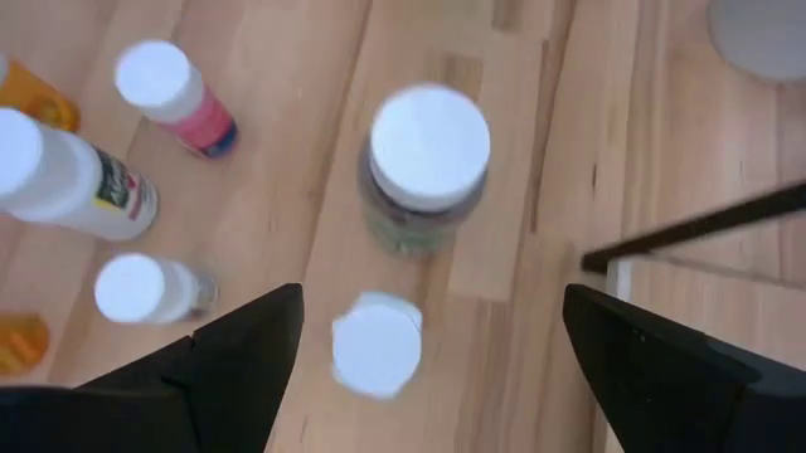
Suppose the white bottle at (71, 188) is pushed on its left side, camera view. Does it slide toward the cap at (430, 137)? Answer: yes
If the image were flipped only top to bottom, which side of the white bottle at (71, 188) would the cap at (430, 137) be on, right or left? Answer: right
